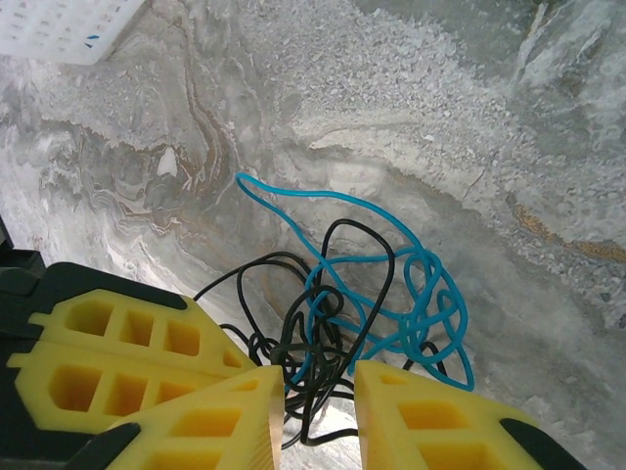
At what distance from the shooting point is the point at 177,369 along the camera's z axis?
0.340 ft

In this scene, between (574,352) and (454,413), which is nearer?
(454,413)

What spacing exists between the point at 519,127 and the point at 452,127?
0.020 m

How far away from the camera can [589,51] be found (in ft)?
0.338

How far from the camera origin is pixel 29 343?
0.091m

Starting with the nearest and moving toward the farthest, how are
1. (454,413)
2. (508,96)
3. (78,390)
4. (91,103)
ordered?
(454,413) → (78,390) → (508,96) → (91,103)

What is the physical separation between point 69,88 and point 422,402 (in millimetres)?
395

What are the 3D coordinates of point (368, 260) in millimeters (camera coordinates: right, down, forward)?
(19, 9, 138)

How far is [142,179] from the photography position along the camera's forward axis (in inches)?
9.62

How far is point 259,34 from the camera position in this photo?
0.616 feet

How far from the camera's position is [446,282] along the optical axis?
120 mm

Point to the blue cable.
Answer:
(414, 292)

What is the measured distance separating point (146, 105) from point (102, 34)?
0.067m

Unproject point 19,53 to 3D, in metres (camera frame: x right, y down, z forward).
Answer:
(-0.196, -0.121, 0.252)

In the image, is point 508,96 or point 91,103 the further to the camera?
point 91,103

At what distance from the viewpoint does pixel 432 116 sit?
0.423 feet

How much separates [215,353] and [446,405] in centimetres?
6.9

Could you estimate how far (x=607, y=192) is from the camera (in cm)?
9.8
